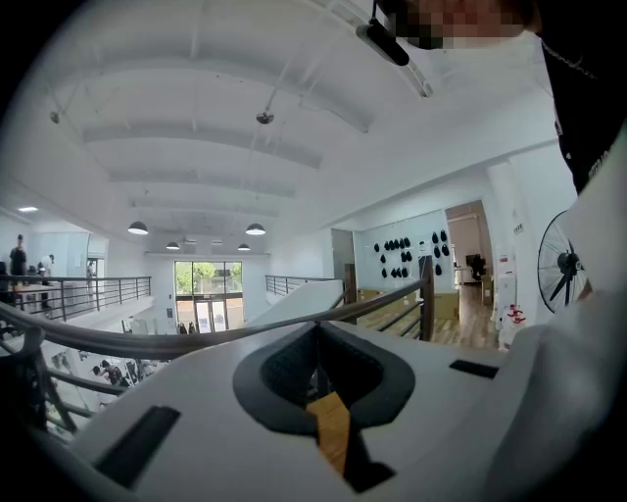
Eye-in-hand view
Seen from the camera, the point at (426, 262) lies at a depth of 5.0 ft.
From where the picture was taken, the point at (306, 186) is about 12.7 ft away.
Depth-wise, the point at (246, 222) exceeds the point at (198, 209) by 5.3 ft.
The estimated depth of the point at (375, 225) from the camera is 13.6 ft.
